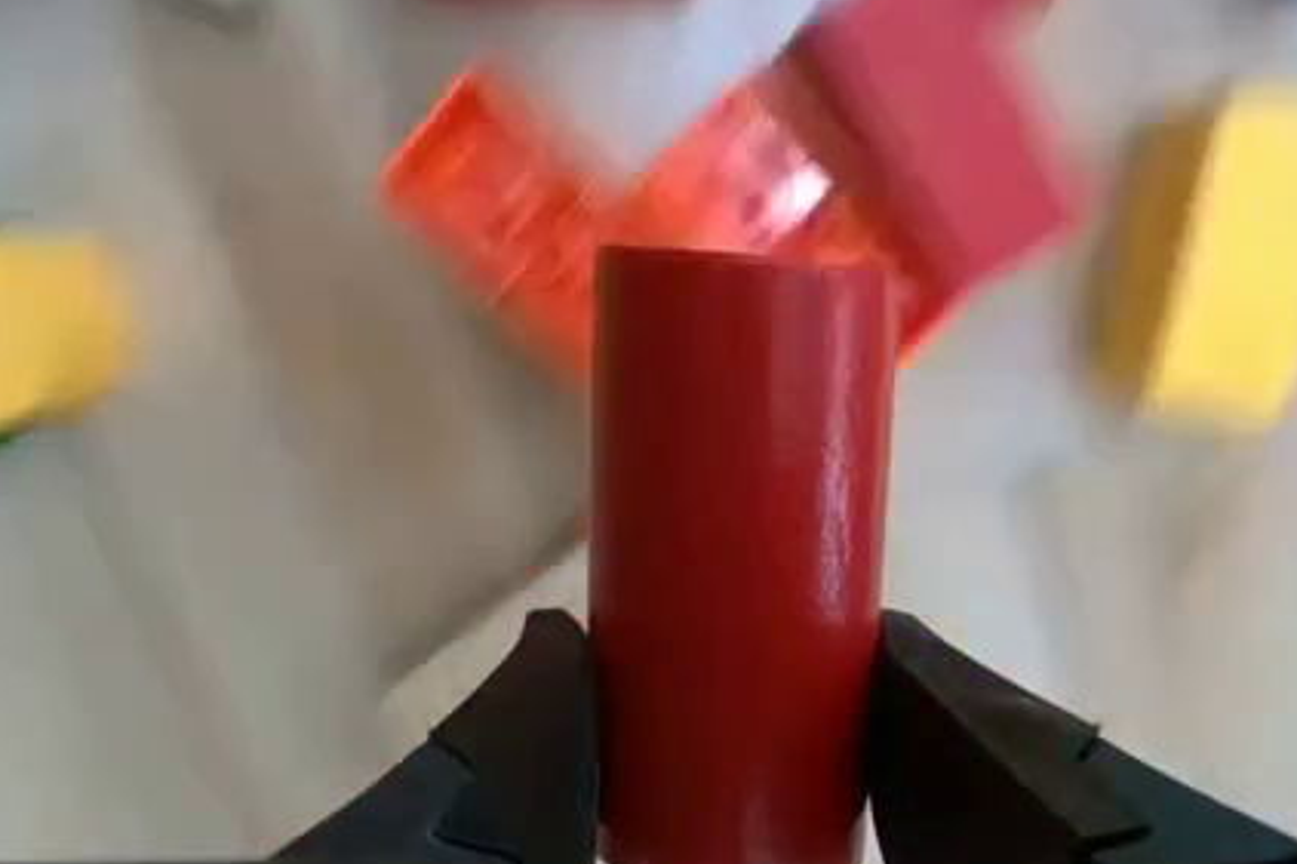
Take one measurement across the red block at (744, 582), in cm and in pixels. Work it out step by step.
Real span ≈ 2.8 cm
Edge pixels: (592, 576), (881, 589)
Span in the image = √((881 − 592)² + (589 − 576)²) = 289 px
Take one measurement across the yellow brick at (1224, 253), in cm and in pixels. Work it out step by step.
Real span ≈ 6.6 cm
Edge pixels: (1177, 421), (1272, 86)
Span in the image = √((1272 − 1177)² + (421 − 86)²) = 348 px
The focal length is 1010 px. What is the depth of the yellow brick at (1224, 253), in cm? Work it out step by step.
Distance from the camera = focal length × real span ÷ span in the image = 1010 × 6.6 ÷ 348 = 19.2 cm
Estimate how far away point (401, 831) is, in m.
0.062
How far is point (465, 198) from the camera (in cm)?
20.0
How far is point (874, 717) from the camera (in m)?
0.096
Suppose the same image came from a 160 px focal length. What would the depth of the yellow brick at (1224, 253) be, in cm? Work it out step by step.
Distance from the camera = focal length × real span ÷ span in the image = 160 × 6.6 ÷ 348 = 3.0 cm
